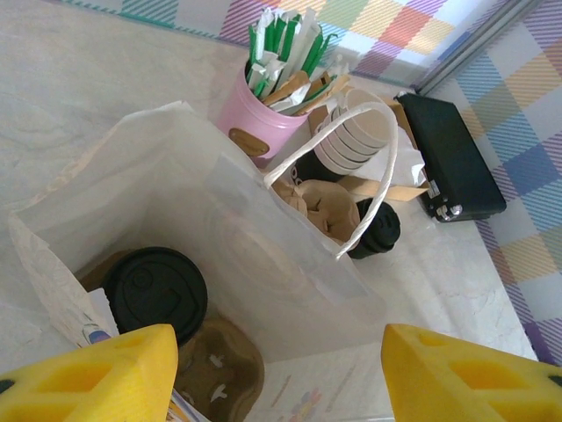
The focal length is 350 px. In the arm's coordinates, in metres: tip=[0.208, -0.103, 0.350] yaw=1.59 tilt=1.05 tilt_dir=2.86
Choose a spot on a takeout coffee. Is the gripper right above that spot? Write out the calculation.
Takeout coffee: at (156, 294)
Where the gripper would land: (126, 393)
Error right in the image: about -0.006 m, ignoring height (the point only appears right of the landing spot because of the viewpoint)
Error up in the image: about 0.066 m
Image right, in the arm's axes = (cos(yaw), sin(yaw)) = (cos(1.59), sin(1.59)) = (-0.019, 1.000)
Image up, in the arm's axes = (-sin(yaw), cos(yaw)) = (-1.000, -0.019)
Move = error right * image right + error up * image up = -0.006 * (-0.019, 1.000) + 0.066 * (-1.000, -0.019) = (-0.066, -0.007) m
New position = tip + move = (0.208, -0.103) + (-0.066, -0.007) = (0.142, -0.110) m
Length of the move = sqrt((-0.066)^2 + (-0.007)^2) = 0.066 m
Lined up (within 0.02 m)? 0.066 >= 0.02, so no
